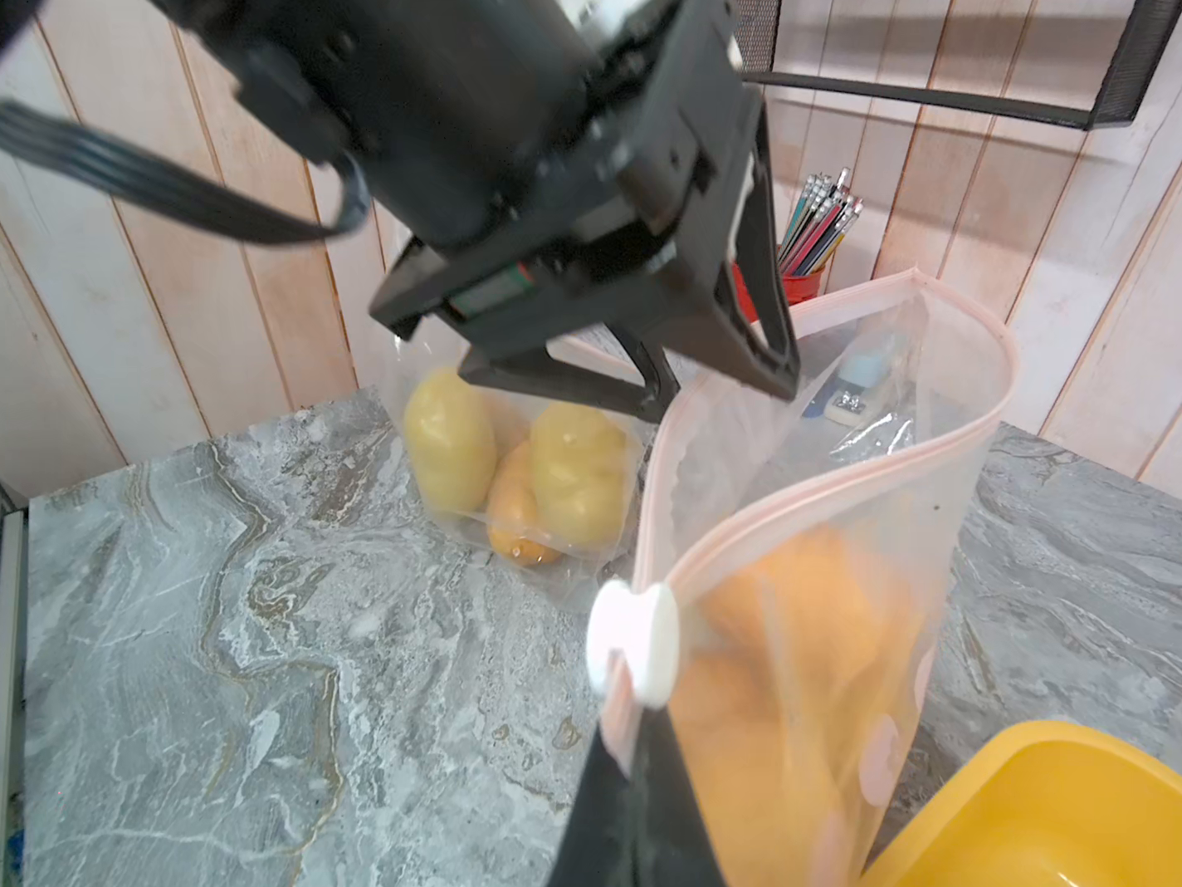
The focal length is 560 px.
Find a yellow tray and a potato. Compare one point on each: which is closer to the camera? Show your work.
Yellow tray: pixel (1064, 823), depth ≈ 23.8 cm
Potato: pixel (450, 439), depth ≈ 33.8 cm
Comparison: 23.8 < 33.8
Closer to the camera: yellow tray
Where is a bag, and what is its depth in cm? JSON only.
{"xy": [528, 467], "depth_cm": 35.3}
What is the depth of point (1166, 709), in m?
0.317
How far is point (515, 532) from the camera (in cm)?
34.3
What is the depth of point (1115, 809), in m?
0.226
